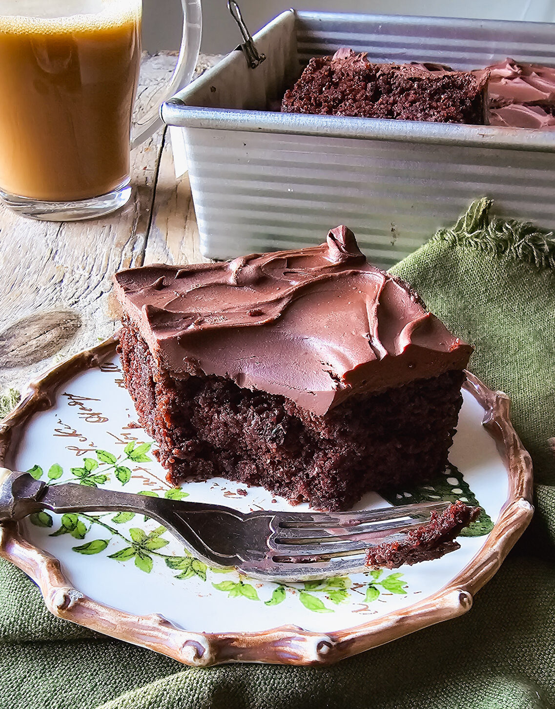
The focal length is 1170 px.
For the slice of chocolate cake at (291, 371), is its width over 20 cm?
Nope.
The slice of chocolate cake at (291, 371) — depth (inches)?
Roughly 11.7 in.
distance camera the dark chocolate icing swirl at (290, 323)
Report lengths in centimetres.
Roughly 30.6 cm.
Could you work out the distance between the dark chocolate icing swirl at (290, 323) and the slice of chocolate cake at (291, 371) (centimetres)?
Roughly 1.5 cm.
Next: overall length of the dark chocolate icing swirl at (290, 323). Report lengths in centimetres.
Roughly 9.3 cm.
